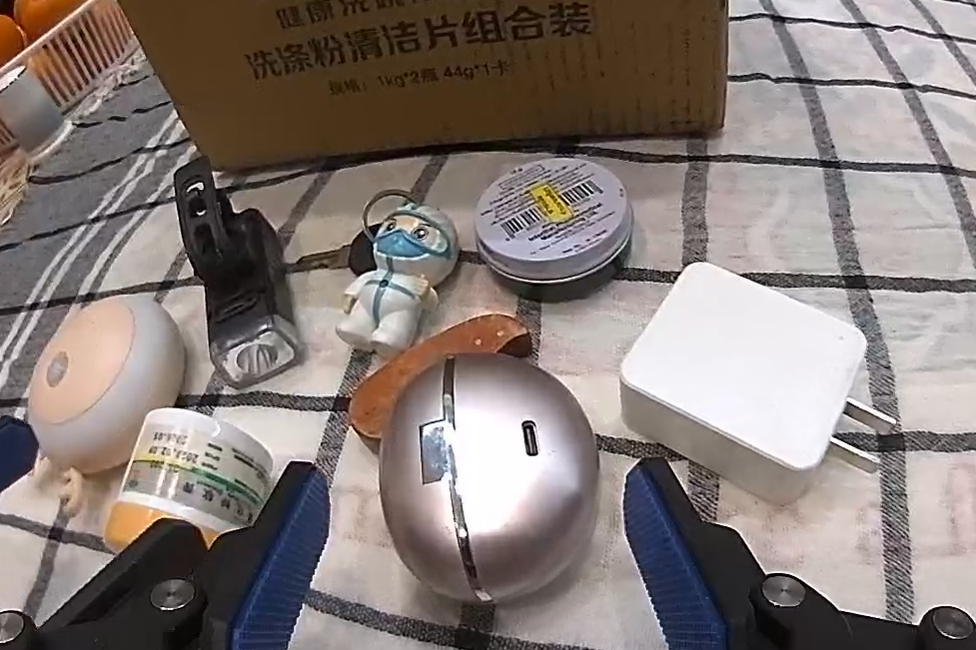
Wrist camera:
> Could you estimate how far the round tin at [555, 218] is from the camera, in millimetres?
183
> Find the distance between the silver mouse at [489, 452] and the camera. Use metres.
0.13
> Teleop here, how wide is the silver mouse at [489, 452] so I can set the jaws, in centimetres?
5
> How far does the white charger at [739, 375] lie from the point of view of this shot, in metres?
0.13
